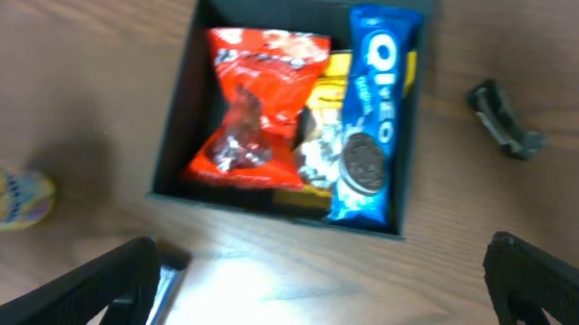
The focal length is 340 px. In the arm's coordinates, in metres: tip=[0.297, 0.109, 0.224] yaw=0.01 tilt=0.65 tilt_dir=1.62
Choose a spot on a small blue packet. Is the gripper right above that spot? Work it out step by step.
Small blue packet: at (383, 26)
Going straight down, the gripper lands at: (326, 231)
Offset right in the image ≈ 0.044 m
Offset up in the image ≈ 0.154 m
Image right, in the arm's axes = (cos(yaw), sin(yaw)) = (cos(0.01), sin(0.01)) = (1.000, 0.010)
Image up, in the arm's axes = (-sin(yaw), cos(yaw)) = (-0.010, 1.000)
Move = offset right × image right + offset up × image up = 0.044 × (1.000, 0.010) + 0.154 × (-0.010, 1.000) = (0.042, 0.154) m
Target = tip + move = (0.297, 0.109) + (0.042, 0.154) = (0.339, 0.263) m
Length of the move = √(0.042² + 0.154²) = 0.160 m
Lined up (within 0.02 m)? 0.160 ≥ 0.02, so no
